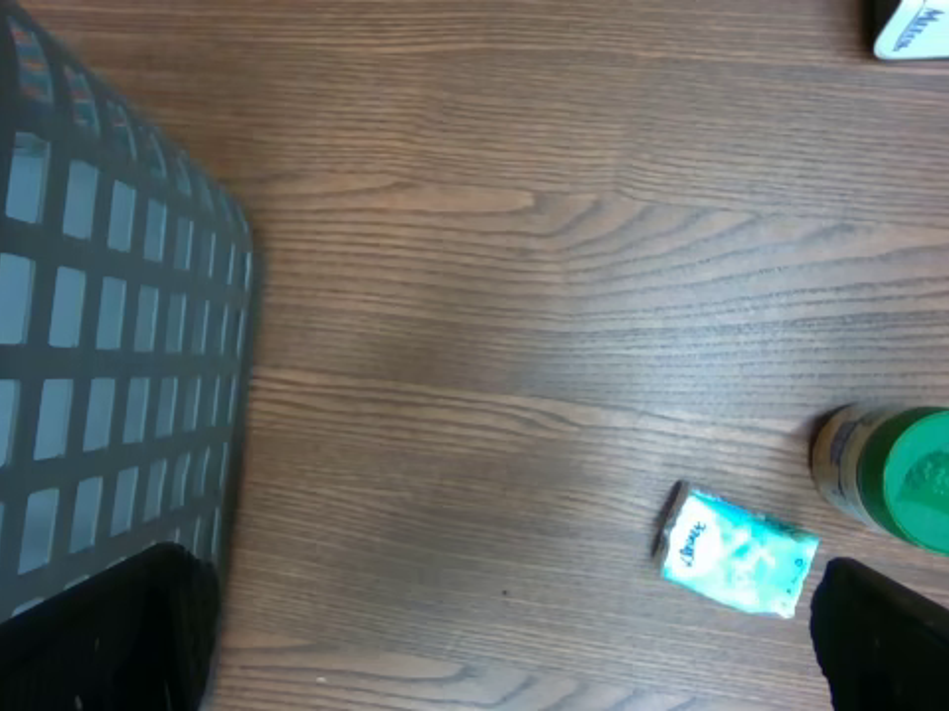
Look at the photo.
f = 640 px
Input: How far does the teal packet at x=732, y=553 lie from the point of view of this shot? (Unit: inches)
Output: 13.5 in
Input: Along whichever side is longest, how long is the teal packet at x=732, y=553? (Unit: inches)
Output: 3.1 in
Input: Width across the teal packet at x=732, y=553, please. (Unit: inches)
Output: 1.9 in
